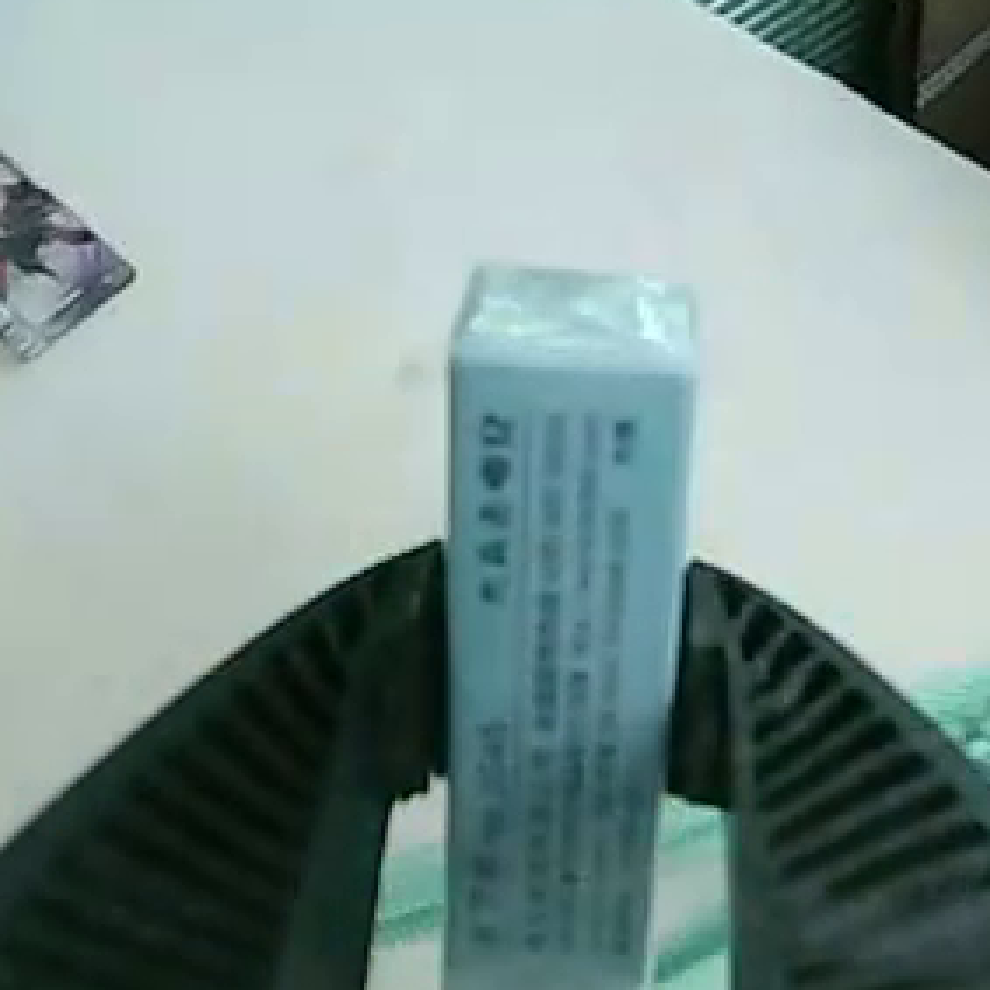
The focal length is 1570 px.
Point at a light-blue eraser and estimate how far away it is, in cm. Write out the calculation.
Position in the image: (568, 694)
Opposite edges: (453, 661), (677, 664)
Size in pixels = sqrt((677 - 453)**2 + (664 - 661)**2) = 224 px
True size ~ 1.8 cm
Distance from the camera = focal length * true size / size in pixels = 1570 * 1.8 / 224 = 12.6 cm
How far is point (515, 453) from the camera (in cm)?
12.1
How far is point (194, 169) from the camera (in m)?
0.55
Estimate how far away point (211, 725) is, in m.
0.11
